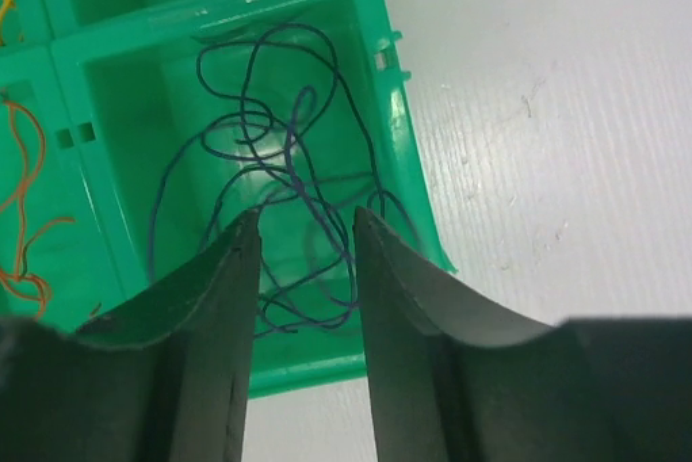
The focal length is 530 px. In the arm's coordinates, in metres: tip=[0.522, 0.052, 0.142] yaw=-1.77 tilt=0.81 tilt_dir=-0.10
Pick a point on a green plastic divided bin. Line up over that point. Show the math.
Green plastic divided bin: pixel (138, 102)
Going straight down, the gripper lands at: (332, 172)
Gap right in the image ~ -0.082 m
Gap up in the image ~ 0.034 m
Image right, in the arm's axes = (cos(yaw), sin(yaw)) = (cos(-1.77), sin(-1.77)) = (-0.198, -0.980)
Image up, in the arm's axes = (-sin(yaw), cos(yaw)) = (0.980, -0.198)
Move = gap right * image right + gap up * image up = -0.082 * (-0.198, -0.980) + 0.034 * (0.980, -0.198) = (0.050, 0.074) m
New position = tip + move = (0.522, 0.052) + (0.050, 0.074) = (0.572, 0.126) m
Distance to move = sqrt(0.050**2 + 0.074**2) = 0.089 m
Lined up before the move (within 0.02 m)? 0.089 >= 0.02, so no
